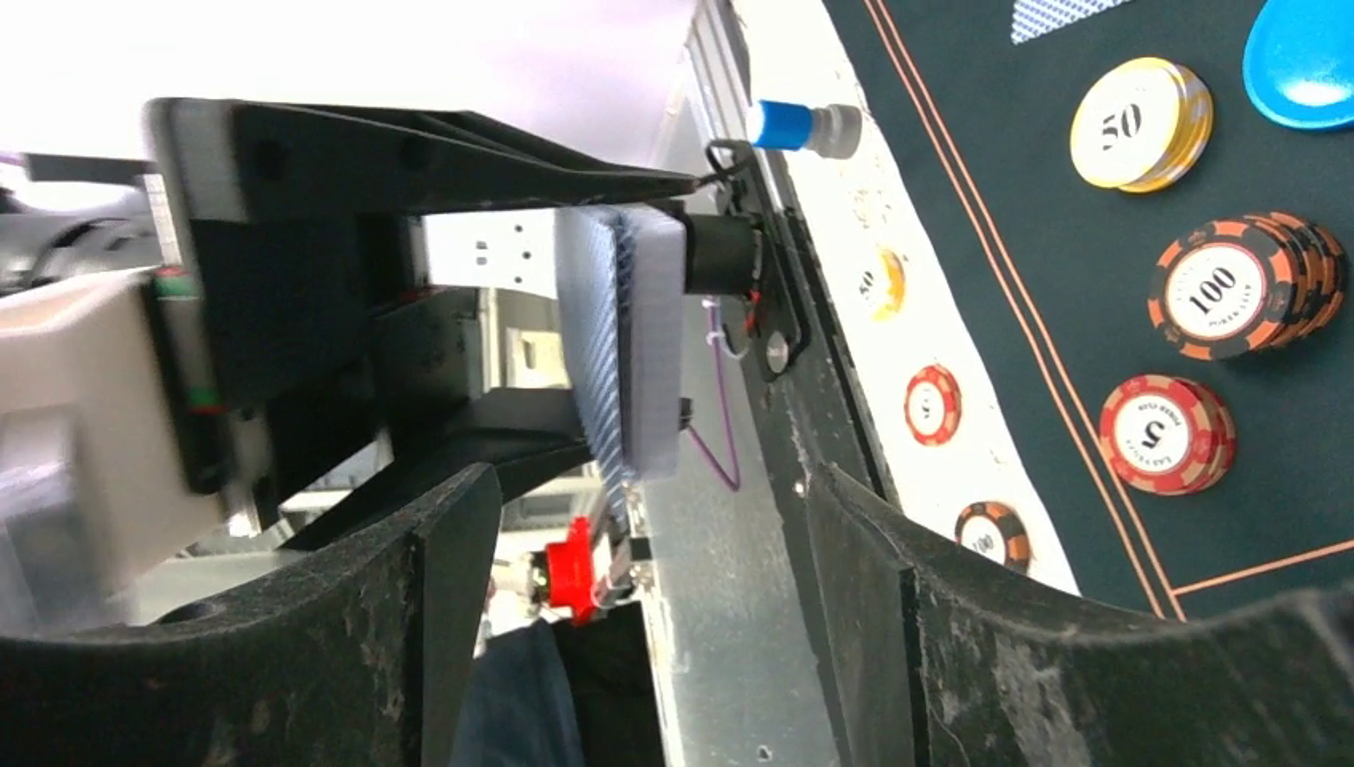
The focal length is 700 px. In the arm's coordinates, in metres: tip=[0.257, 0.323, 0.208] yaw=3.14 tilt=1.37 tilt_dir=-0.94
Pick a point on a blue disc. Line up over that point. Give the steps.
Blue disc: at (1306, 56)
Where the gripper would land: (1259, 451)
Gap right in the picture ≈ 0.022 m
Gap up in the picture ≈ 0.112 m
Picture right, in the arm's axes = (cos(yaw), sin(yaw)) = (cos(3.14), sin(3.14)) = (-1.000, 0.002)
Picture up, in the arm's axes = (-sin(yaw), cos(yaw)) = (-0.002, -1.000)
Move = gap right * picture right + gap up * picture up = 0.022 * (-1.000, 0.002) + 0.112 * (-0.002, -1.000) = (-0.022, -0.112) m
Target = tip + move = (0.257, 0.323) + (-0.022, -0.112) = (0.235, 0.211) m
Length of the move = sqrt((-0.022)^2 + (-0.112)^2) = 0.114 m
Lined up before moving (within 0.02 m)? 0.114 >= 0.02, so no
